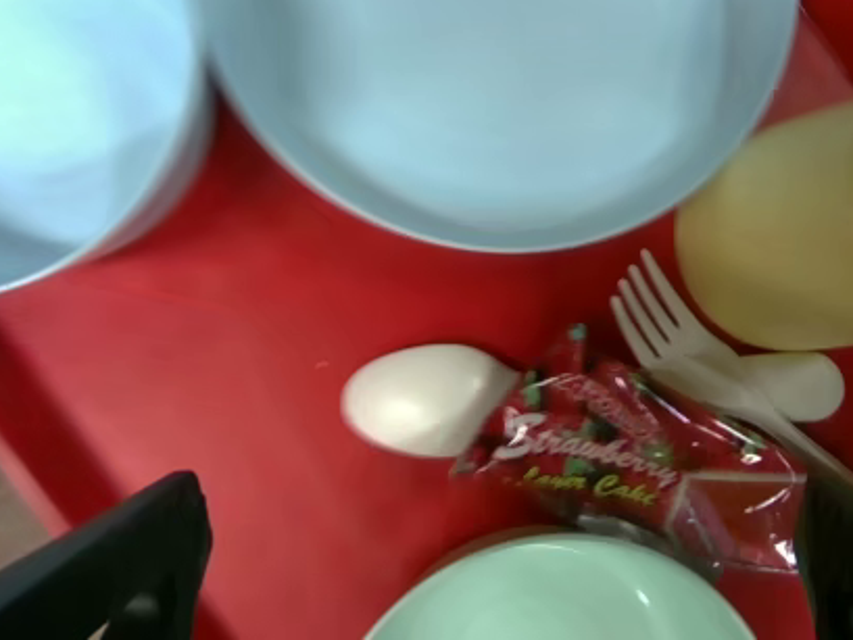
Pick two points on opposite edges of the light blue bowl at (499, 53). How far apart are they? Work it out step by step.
Physical size ≈ 16.5 cm
Opposite edges: (217, 70), (781, 70)
Size in the image = 781 − 217 = 564 px
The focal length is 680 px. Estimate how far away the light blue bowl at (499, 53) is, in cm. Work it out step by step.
Distance = focal length × physical size ÷ size in the image = 680 × 16.5 ÷ 564 = 19.9 cm
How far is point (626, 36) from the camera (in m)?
0.222
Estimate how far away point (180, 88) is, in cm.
20.6
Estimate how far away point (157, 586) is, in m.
0.083
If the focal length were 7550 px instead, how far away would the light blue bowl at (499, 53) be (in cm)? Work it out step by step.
Distance = focal length × physical size ÷ size in the image = 7550 × 16.5 ÷ 564 = 220.9 cm
